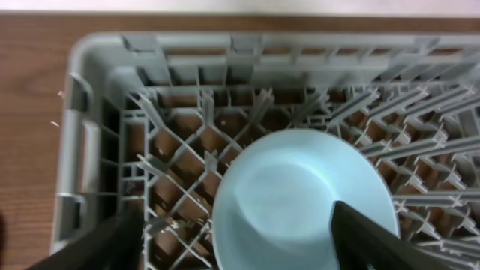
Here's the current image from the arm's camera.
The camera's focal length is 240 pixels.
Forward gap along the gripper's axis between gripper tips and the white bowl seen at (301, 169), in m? 0.089
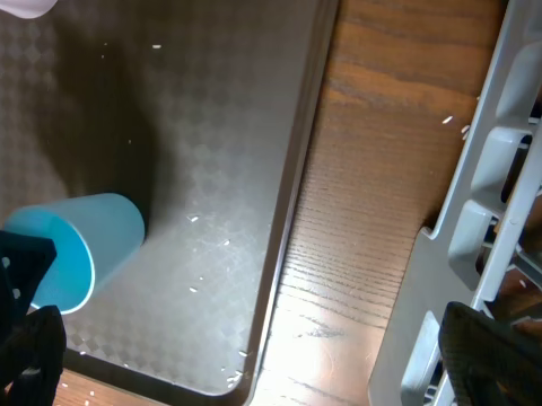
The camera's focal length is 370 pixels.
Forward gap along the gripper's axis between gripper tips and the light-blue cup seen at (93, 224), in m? 0.148
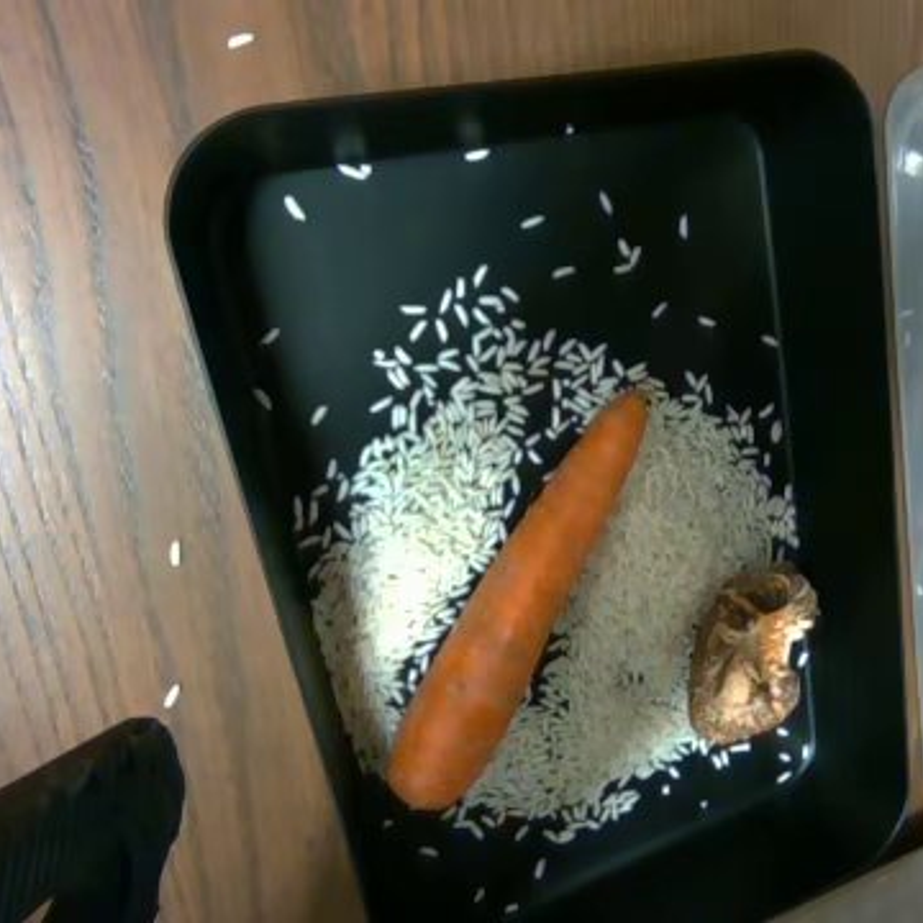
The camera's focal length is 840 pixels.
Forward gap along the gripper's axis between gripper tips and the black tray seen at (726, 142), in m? 0.205
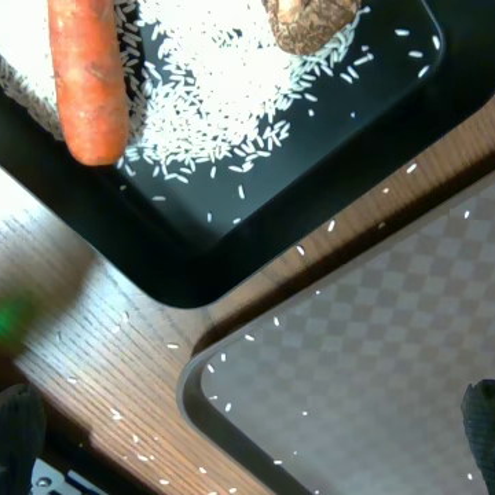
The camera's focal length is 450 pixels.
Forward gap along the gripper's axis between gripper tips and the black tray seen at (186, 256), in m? 0.145
